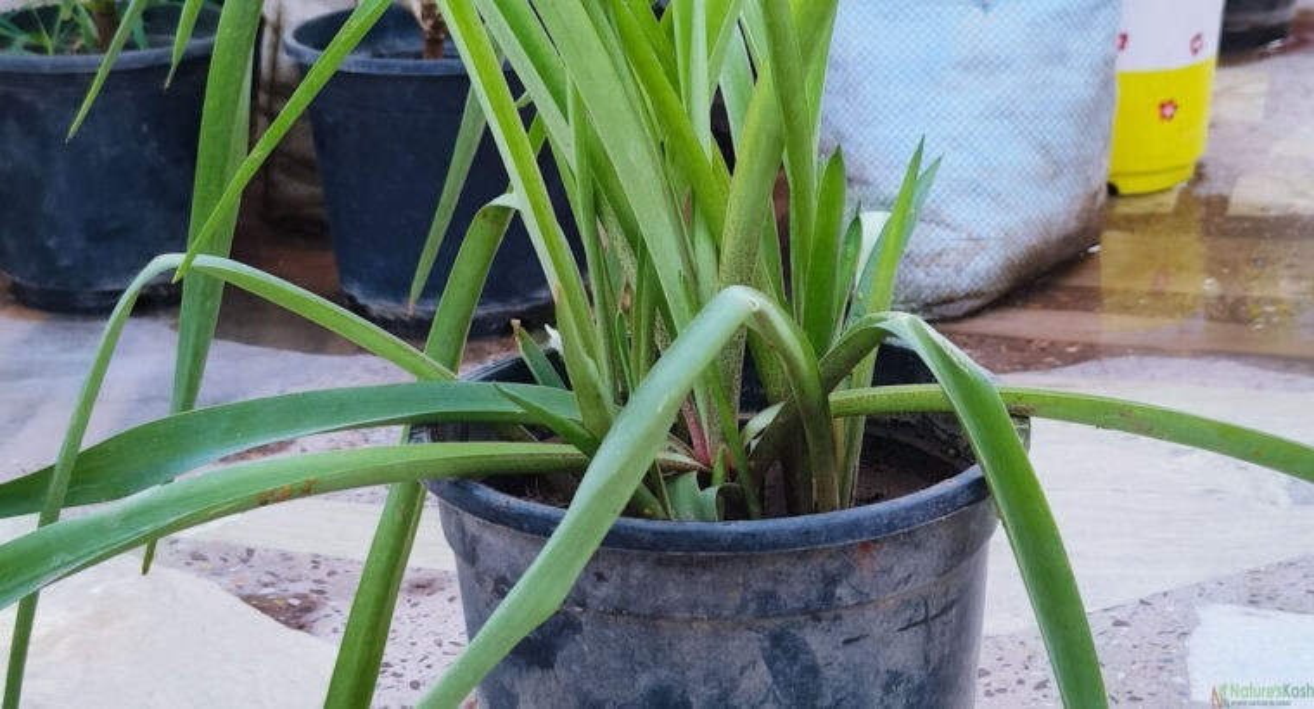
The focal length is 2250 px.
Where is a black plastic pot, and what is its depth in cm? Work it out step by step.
Position in the image: (408, 173)
Edge pixels: (332, 14), (478, 329)
Span in the image = √((478 − 332)² + (329 − 14)²) = 347 px
Actual span ≈ 30.0 cm
Depth = focal length × actual span / span in the image = 2250 × 30.0 / 347 = 194.5 cm
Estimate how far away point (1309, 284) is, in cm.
204.0
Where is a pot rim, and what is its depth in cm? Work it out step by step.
Position in the image: (735, 530)
Edge pixels: (429, 488), (984, 498)
Span in the image = √((984 − 429)² + (498 − 488)²) = 555 px
Actual span ≈ 23.8 cm
Depth = focal length × actual span / span in the image = 2250 × 23.8 / 555 = 96.5 cm
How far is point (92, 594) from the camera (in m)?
1.490
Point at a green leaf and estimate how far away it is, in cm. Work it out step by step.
Position in the image: (631, 471)
Edge pixels: (427, 702), (777, 308)
Span in the image = √((777 − 427)² + (702 − 308)²) = 527 px
Actual span ≈ 20.0 cm
Depth = focal length × actual span / span in the image = 2250 × 20.0 / 527 = 85.4 cm
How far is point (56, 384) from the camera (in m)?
1.889
